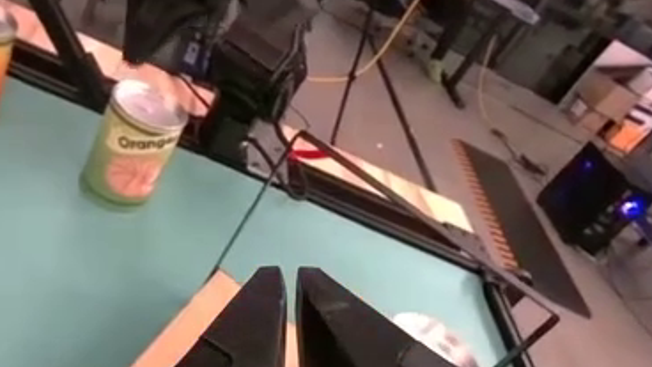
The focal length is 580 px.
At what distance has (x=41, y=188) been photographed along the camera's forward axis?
1.513 feet

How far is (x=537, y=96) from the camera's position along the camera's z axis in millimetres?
5120

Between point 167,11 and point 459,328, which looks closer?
point 167,11

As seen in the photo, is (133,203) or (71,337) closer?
(71,337)

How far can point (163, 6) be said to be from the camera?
373 mm

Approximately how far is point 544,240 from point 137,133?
3.38m

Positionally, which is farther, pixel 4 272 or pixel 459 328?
pixel 459 328

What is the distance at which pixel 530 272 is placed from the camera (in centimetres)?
308.6

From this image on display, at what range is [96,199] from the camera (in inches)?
19.12

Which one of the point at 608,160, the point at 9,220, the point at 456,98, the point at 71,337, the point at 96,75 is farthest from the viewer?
the point at 456,98

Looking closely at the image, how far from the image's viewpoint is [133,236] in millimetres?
477

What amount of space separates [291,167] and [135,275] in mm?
281

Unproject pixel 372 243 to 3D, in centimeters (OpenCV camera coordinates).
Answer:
(5.1, 6.9, 67.3)

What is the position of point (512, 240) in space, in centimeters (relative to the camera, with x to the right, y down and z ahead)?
(99.6, 31.0, 326.9)

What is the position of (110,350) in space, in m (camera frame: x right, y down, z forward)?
(-0.150, 0.116, 0.381)

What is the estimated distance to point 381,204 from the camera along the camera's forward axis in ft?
2.44

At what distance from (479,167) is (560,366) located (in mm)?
1650

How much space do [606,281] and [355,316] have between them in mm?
3821

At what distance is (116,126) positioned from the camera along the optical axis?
44.9 cm

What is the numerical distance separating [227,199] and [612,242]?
3.76 metres

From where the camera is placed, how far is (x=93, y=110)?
581 mm

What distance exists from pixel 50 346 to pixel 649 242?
4.02 meters

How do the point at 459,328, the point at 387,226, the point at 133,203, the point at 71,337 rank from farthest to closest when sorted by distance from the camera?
the point at 387,226 > the point at 459,328 > the point at 133,203 > the point at 71,337
